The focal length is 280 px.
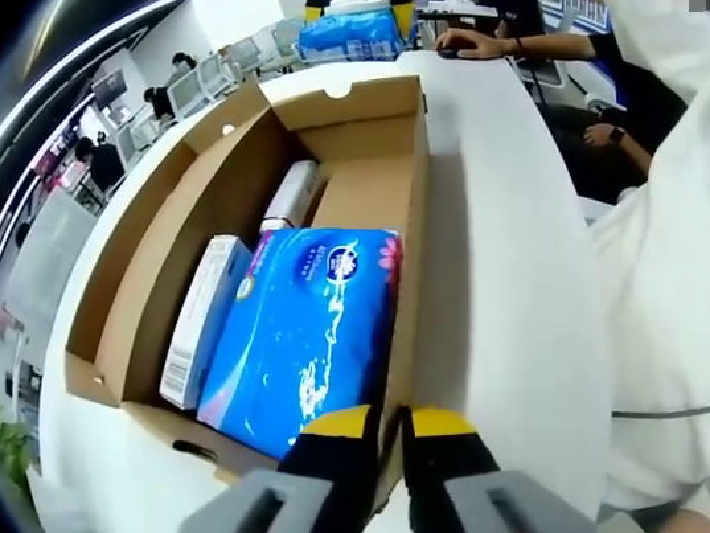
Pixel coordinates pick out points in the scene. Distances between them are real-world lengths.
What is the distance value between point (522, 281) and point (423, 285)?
0.251 ft

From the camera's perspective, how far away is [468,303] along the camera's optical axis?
0.184 m

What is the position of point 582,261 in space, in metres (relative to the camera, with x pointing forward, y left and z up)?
(0.171, -0.184, 0.008)

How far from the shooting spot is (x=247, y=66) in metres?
2.870

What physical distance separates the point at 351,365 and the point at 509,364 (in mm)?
108

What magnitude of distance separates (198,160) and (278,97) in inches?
14.45

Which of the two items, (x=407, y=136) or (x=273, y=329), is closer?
(x=273, y=329)

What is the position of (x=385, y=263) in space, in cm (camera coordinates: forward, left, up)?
(14.7, -1.6, 0.1)

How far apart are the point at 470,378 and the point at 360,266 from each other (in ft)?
0.330

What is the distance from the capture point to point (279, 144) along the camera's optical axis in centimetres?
26.4

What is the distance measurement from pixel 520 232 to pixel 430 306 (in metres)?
0.103

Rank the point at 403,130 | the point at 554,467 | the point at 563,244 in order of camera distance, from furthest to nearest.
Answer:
the point at 403,130 → the point at 563,244 → the point at 554,467

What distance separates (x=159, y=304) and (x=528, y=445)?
9.88 inches

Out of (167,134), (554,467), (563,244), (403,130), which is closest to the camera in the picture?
(554,467)

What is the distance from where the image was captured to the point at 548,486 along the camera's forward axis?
99 mm

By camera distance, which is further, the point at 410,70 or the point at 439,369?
the point at 410,70

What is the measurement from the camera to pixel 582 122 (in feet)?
1.605

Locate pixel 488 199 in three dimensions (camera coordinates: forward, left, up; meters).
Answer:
(0.229, -0.120, 0.064)

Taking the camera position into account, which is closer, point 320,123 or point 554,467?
point 554,467

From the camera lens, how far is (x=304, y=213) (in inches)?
10.09

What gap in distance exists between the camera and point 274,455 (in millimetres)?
108

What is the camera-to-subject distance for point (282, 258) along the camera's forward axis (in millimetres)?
162

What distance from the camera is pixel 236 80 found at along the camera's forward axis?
2.786 meters
